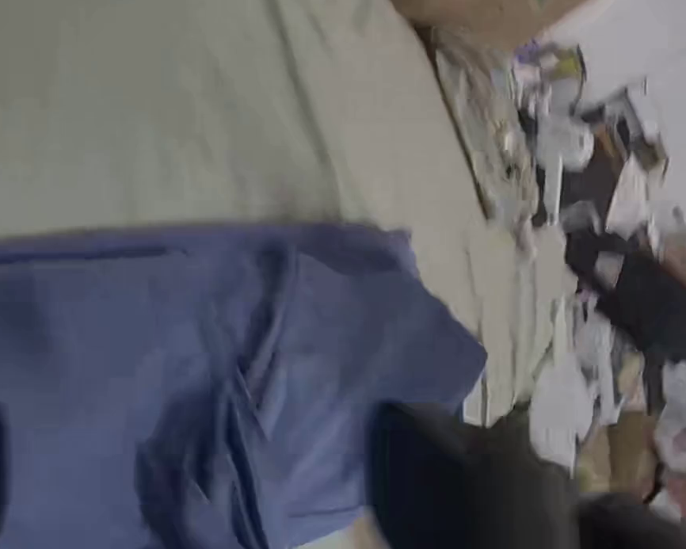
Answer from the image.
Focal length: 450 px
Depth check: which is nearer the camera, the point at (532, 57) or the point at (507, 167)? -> the point at (507, 167)
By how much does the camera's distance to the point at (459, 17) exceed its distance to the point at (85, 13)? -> 23.2 inches
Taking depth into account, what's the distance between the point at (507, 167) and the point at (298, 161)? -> 20.4 inches
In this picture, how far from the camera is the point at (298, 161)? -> 12.7 inches
